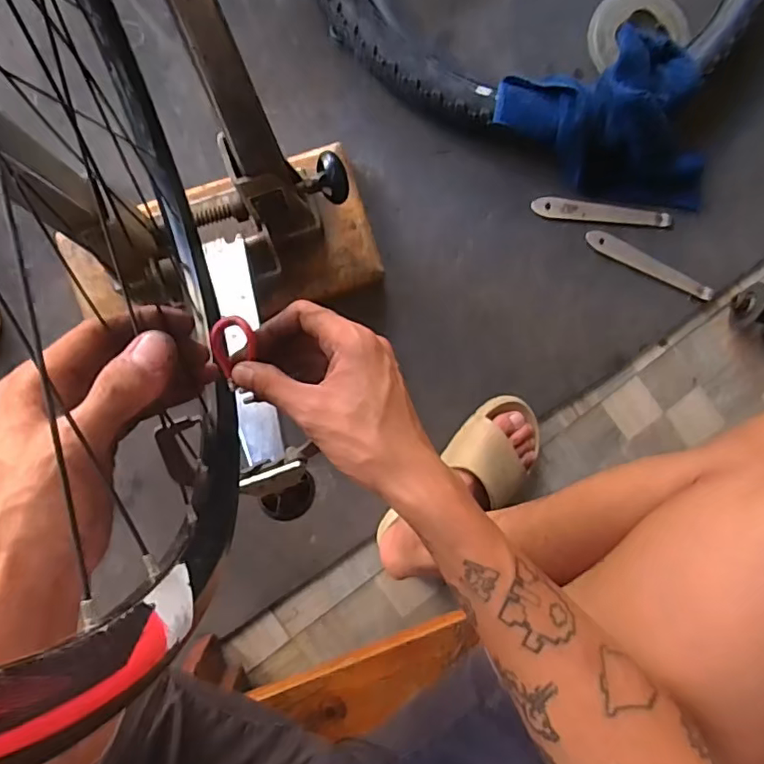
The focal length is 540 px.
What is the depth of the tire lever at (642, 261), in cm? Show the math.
Edge pixels: (585, 234), (713, 295)
Actual size ≈ 20.0 cm
Apparent size = √((713 - 585)² + (295 - 234)²) = 142 px
Distance from the camera = focal length × actual size / apparent size = 540 × 20.0 / 142 = 76.1 cm
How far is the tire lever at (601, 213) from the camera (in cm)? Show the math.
Edge pixels: (529, 206), (672, 221)
Actual size ≈ 20.1 cm
Apparent size = √((672 - 529)² + (221 - 206)²) = 144 px
Distance from the camera = focal length × actual size / apparent size = 540 × 20.1 / 144 = 75.4 cm
